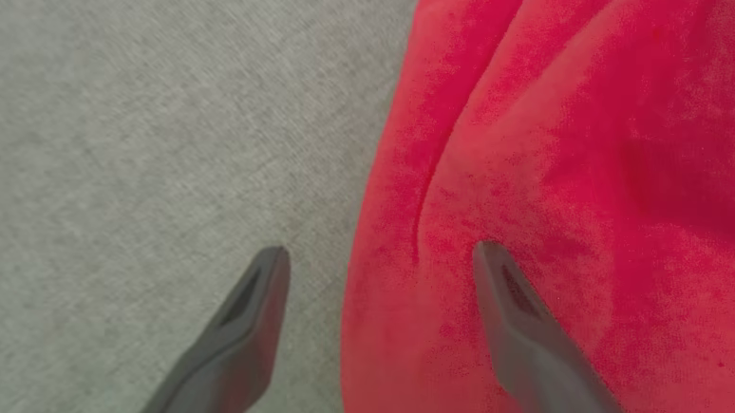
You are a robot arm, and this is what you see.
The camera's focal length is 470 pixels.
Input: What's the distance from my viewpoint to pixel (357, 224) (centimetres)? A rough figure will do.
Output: 13 centimetres.
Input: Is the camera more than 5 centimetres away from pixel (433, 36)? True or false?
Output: True.
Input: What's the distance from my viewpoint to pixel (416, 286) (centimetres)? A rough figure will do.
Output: 12 centimetres.
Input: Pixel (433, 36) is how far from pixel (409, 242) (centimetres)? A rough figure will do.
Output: 6 centimetres.
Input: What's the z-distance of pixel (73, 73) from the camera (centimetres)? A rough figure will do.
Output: 16 centimetres.
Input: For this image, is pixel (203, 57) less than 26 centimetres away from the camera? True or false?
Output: True.
